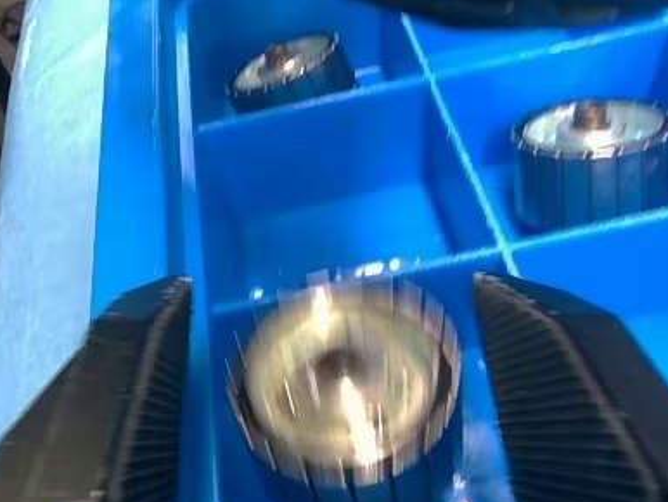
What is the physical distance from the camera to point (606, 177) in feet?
0.490

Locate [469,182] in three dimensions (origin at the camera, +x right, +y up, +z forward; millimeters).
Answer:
(27, 14, 143)

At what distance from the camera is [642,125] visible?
0.153 m

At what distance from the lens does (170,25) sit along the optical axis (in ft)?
0.541

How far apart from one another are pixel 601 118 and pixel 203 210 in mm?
90

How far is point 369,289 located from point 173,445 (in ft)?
0.163

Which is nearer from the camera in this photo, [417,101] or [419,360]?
[419,360]

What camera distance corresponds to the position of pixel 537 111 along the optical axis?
0.544ft

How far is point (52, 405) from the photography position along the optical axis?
2.68 inches

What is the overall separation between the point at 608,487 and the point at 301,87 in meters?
0.129

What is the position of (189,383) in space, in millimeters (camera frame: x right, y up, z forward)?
(-24, -22, 110)

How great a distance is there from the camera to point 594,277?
13.8cm

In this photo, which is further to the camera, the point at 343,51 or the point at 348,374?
the point at 343,51

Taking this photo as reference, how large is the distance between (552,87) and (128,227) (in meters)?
0.105

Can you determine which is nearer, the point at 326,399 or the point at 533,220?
the point at 326,399

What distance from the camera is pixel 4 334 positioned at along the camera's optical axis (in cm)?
17.6

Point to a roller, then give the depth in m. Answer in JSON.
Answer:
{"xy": [345, 376], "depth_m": 0.111}

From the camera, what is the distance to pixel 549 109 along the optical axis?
0.541 ft
